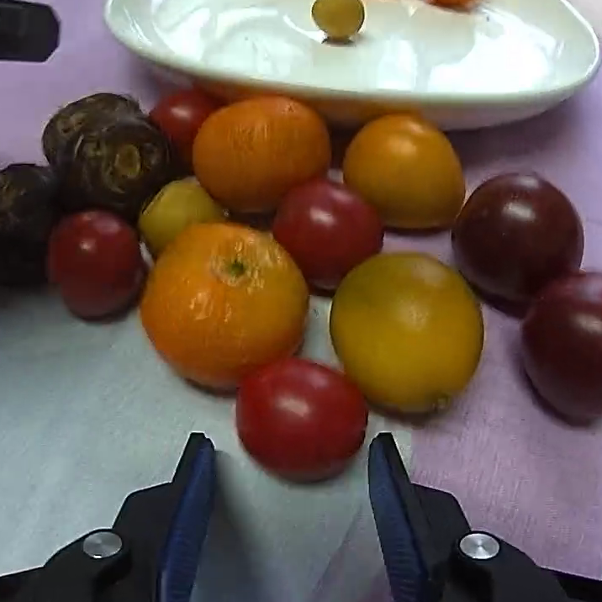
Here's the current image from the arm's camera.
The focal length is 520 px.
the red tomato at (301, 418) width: 3.0 centimeters
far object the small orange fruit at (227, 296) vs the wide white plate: the wide white plate
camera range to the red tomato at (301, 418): 11.2 centimeters
